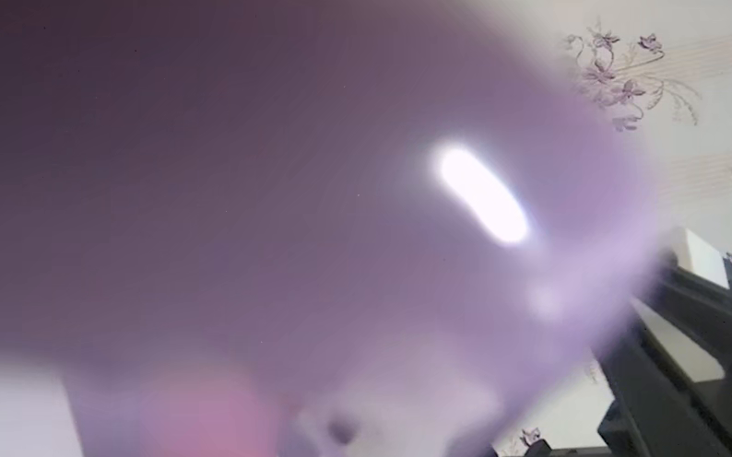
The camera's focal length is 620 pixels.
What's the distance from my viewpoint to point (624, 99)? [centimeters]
69.7 cm
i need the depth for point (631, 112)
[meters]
0.693 m
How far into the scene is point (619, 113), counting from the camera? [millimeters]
693 mm
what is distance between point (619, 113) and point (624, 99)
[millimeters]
17 mm
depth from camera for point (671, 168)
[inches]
26.6 in
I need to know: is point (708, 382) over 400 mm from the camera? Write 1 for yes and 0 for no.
0
